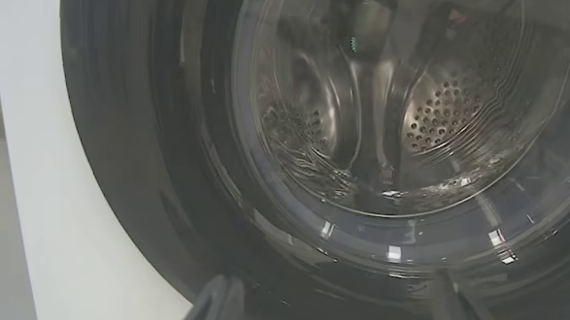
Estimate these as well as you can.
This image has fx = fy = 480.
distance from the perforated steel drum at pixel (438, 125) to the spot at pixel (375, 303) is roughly 16 centimeters
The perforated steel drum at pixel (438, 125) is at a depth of 38 centimeters.
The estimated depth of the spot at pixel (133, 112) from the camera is 31 centimeters.
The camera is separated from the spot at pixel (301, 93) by 36 centimeters.
